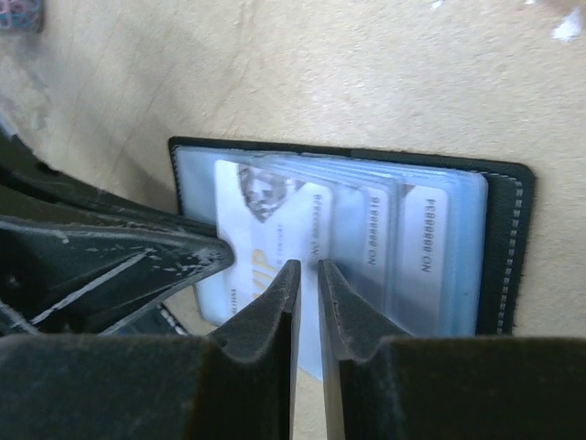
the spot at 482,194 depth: 4 in.
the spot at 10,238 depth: 6 in.
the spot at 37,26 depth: 9 in.
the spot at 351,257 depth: 6 in.
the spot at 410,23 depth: 4 in.
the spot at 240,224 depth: 7 in.
